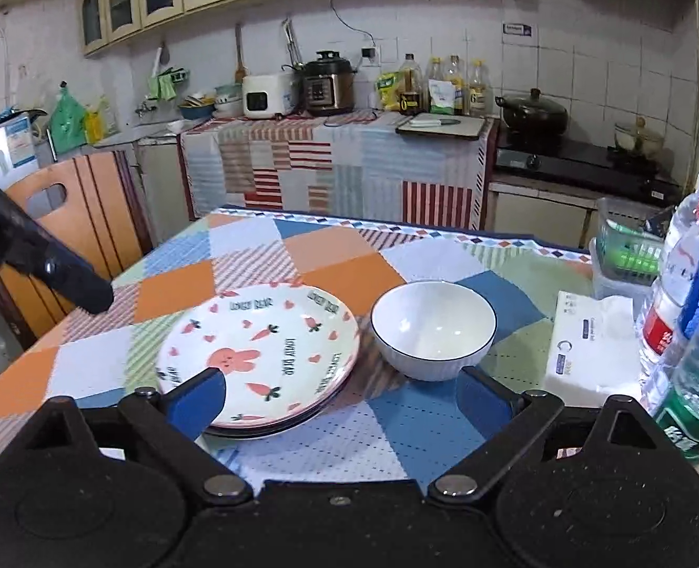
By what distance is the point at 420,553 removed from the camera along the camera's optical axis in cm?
4.4

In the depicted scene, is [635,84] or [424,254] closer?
[424,254]

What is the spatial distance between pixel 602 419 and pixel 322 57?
172.5 centimetres

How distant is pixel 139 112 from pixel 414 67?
1.809 meters

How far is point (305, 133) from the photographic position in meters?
1.378

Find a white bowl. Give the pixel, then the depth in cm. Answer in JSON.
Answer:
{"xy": [432, 327], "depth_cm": 39.0}

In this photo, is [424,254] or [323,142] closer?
[424,254]

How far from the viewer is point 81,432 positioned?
63mm

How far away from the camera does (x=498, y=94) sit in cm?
138.5

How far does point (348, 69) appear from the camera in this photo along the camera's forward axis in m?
1.477

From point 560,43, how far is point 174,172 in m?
1.822

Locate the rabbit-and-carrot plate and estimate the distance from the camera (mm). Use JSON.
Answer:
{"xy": [260, 355], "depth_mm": 380}

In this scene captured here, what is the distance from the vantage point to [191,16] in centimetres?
149.3

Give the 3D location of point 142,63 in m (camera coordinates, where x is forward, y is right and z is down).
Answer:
(1.931, -1.295, -1.392)

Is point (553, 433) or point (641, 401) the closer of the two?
point (553, 433)

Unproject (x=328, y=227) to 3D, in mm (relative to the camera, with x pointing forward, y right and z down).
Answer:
(667, -36, -97)

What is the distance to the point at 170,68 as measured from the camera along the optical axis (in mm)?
1853

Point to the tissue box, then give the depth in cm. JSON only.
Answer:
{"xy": [589, 340], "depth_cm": 30.8}

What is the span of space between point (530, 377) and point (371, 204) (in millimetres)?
1150

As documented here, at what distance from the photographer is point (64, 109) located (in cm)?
176.2

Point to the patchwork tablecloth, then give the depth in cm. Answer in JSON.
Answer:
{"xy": [176, 286], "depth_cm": 54.4}
